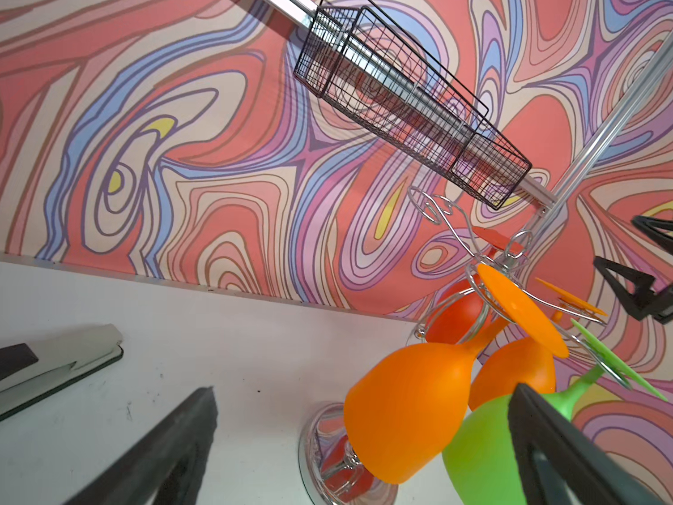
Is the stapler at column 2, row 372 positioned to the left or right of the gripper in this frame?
Left
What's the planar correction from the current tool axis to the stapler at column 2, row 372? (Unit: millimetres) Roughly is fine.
Left 311 mm and down 133 mm
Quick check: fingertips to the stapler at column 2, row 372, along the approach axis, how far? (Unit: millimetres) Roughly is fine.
About 128 mm
